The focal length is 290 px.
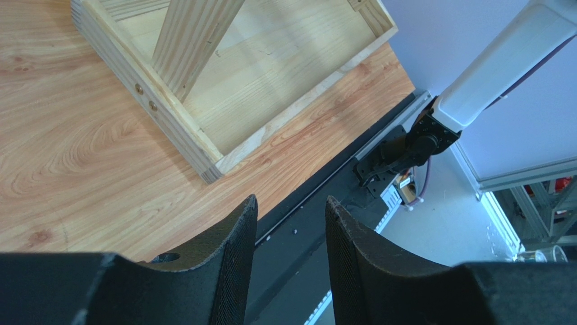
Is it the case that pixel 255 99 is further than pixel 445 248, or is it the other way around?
pixel 445 248

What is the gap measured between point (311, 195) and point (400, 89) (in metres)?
0.401

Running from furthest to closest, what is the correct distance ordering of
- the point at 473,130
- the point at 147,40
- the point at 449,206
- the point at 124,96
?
the point at 473,130
the point at 449,206
the point at 147,40
the point at 124,96

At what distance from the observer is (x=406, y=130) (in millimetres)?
651

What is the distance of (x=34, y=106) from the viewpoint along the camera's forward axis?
28.4 cm

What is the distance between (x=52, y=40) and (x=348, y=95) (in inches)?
17.78

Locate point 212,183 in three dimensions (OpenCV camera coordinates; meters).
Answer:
(-0.100, 0.023, 0.367)

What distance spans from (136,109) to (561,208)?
353.1 centimetres

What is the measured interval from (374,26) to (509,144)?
0.424 m

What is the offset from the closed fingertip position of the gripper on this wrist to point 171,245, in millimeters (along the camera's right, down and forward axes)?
(-132, 69, 171)

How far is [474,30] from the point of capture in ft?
2.068

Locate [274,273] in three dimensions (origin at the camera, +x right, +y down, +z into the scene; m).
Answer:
(-0.024, 0.139, 0.376)

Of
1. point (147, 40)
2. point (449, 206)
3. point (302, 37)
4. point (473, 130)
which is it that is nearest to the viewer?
point (147, 40)

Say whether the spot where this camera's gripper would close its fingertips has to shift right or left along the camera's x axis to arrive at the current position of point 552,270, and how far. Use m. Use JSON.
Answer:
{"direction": "right", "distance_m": 0.030}

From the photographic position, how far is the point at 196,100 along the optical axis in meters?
0.379

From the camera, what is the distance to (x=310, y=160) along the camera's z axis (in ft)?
1.544

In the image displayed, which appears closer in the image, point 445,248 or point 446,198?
point 445,248

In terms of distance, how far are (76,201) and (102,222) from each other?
32 millimetres

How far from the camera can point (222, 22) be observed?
0.702 ft

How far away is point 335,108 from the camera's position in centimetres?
53.9

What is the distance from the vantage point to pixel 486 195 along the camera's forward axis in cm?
78.3

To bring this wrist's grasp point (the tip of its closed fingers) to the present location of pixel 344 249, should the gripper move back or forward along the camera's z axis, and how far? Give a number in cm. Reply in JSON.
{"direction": "back", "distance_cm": 6.0}

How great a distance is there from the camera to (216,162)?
31.9 centimetres

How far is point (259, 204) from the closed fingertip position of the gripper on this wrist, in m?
0.253

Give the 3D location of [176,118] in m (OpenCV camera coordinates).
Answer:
(-0.122, -0.049, 0.308)

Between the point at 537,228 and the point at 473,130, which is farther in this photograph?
the point at 537,228

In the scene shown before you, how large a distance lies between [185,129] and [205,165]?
0.149ft
